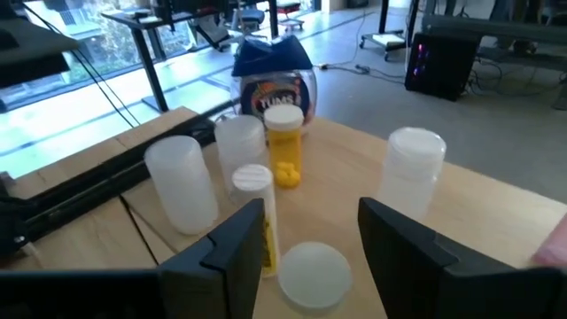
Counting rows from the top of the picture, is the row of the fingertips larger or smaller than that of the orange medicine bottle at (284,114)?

larger

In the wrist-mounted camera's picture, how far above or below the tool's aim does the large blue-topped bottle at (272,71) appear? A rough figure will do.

up by 4 centimetres

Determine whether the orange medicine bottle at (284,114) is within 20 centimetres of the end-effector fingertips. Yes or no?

yes

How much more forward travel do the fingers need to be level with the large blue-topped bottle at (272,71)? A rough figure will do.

15 centimetres

